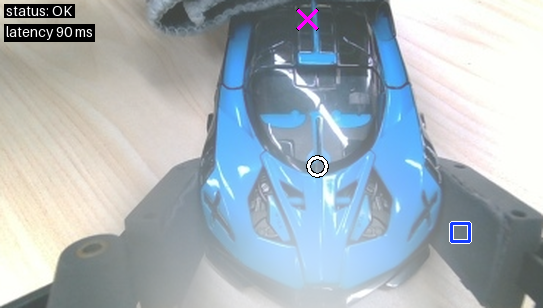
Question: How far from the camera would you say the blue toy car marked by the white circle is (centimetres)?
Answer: 7.5 cm

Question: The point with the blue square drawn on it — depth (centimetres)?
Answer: 7.1 cm

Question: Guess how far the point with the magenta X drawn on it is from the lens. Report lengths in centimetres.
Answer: 9.1 cm

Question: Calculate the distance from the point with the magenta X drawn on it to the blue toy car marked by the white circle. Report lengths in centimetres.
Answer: 4.4 cm

